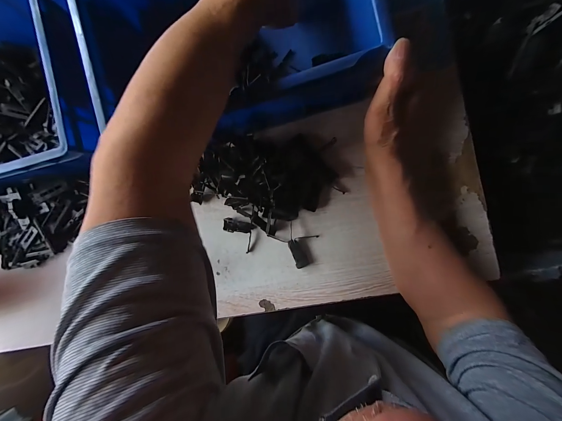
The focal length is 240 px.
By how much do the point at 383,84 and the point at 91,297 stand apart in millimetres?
307

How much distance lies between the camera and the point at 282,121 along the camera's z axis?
35.8 centimetres

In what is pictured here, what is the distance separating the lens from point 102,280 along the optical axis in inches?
6.00

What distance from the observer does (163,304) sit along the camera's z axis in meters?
0.160

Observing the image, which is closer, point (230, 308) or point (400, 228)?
point (400, 228)

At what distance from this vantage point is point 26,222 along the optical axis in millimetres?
418

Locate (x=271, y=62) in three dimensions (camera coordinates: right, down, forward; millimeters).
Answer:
(-15, -226, 369)

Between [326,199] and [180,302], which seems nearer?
[180,302]

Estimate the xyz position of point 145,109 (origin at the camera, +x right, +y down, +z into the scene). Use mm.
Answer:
(-103, -77, 183)

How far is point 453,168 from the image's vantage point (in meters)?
0.343

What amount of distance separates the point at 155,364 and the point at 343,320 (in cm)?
38.4

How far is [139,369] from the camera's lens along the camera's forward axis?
137mm

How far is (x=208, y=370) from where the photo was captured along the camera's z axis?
7.18 inches

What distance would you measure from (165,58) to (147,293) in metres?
0.185

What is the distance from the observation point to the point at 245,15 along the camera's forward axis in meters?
0.250

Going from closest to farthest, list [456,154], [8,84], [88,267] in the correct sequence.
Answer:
1. [88,267]
2. [456,154]
3. [8,84]

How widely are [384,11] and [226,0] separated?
15.4cm

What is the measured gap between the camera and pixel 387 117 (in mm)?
267

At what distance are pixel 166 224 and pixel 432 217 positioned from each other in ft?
1.167

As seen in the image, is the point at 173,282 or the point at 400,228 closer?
the point at 173,282

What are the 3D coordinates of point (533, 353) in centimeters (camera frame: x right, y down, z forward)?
(23.7, 13.4, 22.8)

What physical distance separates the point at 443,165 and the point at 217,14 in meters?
0.337

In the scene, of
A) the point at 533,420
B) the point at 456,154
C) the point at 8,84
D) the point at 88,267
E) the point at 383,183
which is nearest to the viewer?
the point at 88,267
